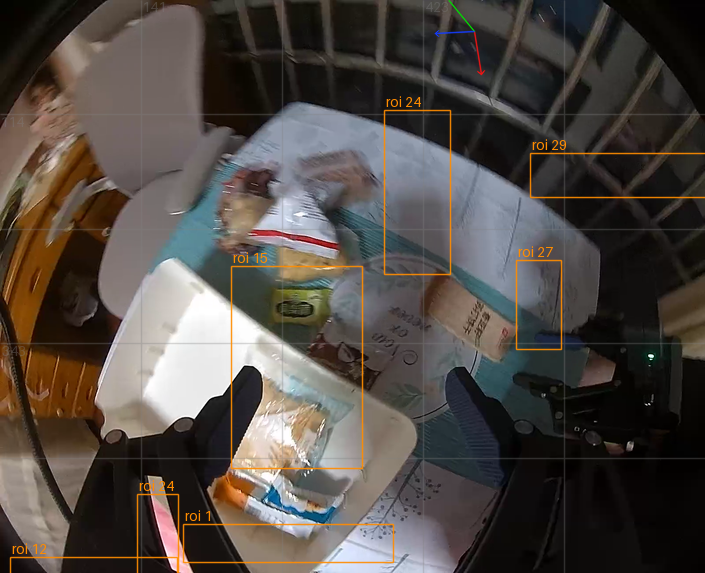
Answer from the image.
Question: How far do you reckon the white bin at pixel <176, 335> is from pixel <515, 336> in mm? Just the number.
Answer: 460

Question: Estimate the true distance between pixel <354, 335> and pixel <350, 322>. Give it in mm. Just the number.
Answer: 15

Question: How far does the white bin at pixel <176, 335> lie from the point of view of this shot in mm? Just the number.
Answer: 319

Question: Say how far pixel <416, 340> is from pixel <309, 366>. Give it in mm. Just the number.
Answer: 146

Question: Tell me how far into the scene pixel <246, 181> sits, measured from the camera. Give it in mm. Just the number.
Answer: 364

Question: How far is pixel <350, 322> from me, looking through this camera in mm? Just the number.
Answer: 322

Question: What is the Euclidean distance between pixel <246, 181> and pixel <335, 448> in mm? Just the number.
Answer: 385

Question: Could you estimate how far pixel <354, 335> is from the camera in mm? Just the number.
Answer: 318

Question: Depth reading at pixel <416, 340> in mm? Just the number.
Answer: 315

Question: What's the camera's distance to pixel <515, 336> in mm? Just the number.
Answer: 313

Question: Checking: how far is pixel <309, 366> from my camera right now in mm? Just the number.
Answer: 222

